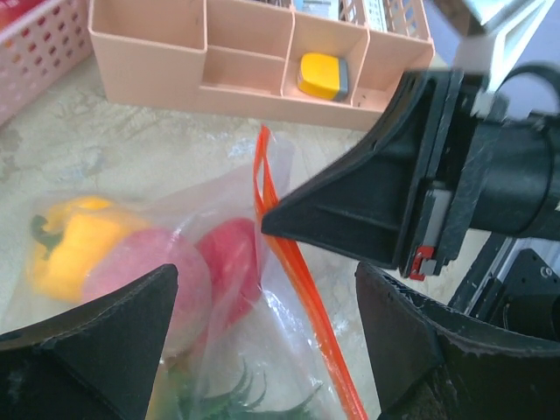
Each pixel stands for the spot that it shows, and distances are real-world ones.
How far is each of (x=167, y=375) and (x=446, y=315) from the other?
0.25m

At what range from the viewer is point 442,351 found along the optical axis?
2.81 inches

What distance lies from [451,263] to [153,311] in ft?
1.25

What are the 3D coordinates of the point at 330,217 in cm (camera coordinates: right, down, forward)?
(2.6, 0.3, 19.3)

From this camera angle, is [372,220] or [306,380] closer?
[372,220]

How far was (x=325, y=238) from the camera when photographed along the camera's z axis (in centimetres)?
19.8

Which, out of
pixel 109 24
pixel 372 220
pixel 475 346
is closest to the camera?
pixel 475 346

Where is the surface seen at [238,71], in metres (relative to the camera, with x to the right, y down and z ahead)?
(-0.045, -0.138, 0.331)

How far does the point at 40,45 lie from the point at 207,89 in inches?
5.12

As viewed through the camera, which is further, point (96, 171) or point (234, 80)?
point (234, 80)

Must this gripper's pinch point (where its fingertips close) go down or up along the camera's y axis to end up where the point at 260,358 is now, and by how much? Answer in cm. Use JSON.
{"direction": "down", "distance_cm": 10.5}

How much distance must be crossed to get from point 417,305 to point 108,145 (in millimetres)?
307

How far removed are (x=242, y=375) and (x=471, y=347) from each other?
27.1cm

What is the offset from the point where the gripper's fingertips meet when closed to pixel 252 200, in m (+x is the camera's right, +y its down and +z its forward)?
(-0.024, -0.037, 0.194)

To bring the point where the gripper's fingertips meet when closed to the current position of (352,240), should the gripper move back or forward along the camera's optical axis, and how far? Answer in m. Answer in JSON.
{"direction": "forward", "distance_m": 0.046}

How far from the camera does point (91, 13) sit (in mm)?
245

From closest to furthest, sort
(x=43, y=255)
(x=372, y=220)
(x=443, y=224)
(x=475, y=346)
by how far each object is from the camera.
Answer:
(x=475, y=346) < (x=443, y=224) < (x=372, y=220) < (x=43, y=255)

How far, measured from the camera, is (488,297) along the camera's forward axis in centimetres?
40.7

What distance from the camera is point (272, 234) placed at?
20.7 cm

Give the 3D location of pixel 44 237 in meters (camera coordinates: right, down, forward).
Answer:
(-0.192, 0.020, 0.269)

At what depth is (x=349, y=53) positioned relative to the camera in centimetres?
36.4

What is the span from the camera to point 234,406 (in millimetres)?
287

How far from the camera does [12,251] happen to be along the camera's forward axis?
264 mm

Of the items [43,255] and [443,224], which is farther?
[43,255]

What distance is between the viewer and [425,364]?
0.262ft

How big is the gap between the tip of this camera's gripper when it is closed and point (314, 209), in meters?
0.06

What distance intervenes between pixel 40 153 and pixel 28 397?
0.29 meters
